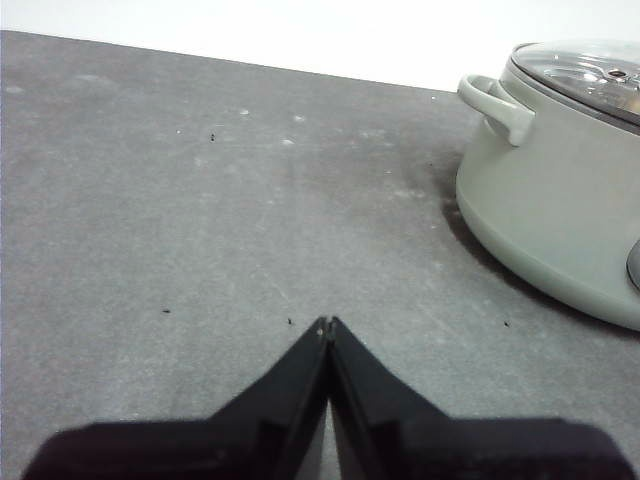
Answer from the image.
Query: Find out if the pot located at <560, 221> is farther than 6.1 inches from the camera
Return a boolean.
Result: True
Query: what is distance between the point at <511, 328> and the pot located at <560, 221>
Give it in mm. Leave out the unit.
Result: 76
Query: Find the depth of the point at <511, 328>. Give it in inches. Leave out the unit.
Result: 12.0
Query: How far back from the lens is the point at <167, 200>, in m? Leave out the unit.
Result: 0.355
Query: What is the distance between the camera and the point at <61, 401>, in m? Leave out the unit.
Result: 0.210
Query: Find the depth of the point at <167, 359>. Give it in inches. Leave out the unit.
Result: 9.4
